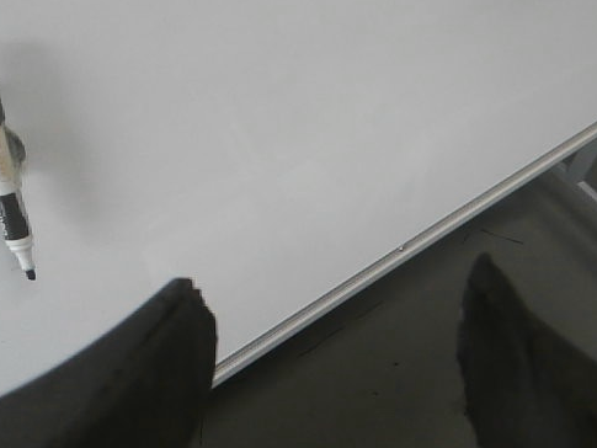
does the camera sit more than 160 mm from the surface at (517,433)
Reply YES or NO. NO
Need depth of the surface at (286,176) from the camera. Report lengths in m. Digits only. 0.46
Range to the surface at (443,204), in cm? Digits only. 54
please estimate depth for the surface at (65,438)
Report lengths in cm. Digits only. 7
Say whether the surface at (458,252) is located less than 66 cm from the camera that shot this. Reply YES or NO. NO
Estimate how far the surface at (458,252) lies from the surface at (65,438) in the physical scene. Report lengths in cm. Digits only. 130
